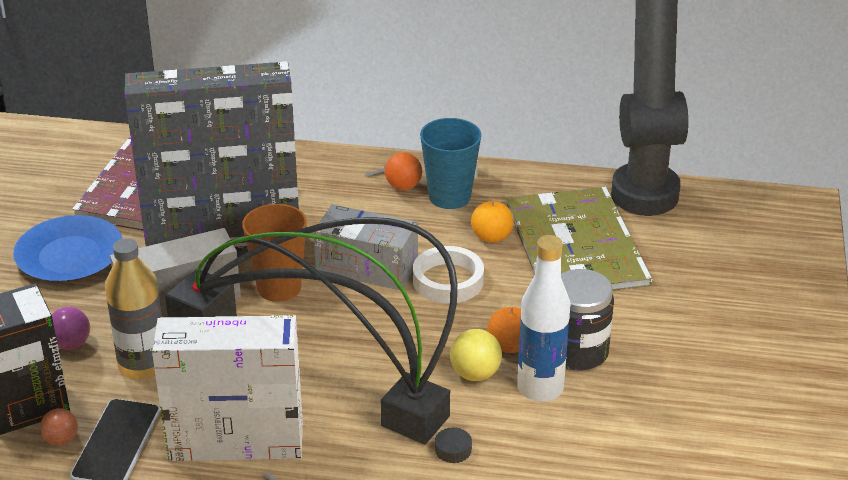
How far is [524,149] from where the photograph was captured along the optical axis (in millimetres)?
3915

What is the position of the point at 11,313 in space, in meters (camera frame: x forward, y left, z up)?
(1.804, 0.493, -0.088)

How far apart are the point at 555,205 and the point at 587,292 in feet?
1.115

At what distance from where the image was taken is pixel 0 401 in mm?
1838

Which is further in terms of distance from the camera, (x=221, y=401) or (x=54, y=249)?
(x=54, y=249)

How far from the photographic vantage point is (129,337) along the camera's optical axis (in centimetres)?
190.7

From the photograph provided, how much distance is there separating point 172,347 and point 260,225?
0.375 metres

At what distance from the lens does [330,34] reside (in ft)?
14.405

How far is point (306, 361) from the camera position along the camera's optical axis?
1.977 meters

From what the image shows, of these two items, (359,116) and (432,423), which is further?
(359,116)

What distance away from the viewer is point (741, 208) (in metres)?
2.251

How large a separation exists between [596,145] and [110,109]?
4.157 ft

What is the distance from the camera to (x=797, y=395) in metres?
1.927

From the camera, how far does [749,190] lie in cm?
228.7

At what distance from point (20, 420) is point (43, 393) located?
4.6 centimetres

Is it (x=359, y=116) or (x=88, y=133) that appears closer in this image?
(x=88, y=133)

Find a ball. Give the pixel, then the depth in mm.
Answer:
[403, 171], 2248 mm

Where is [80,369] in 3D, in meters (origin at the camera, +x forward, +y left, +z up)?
(1.964, 0.447, -0.168)
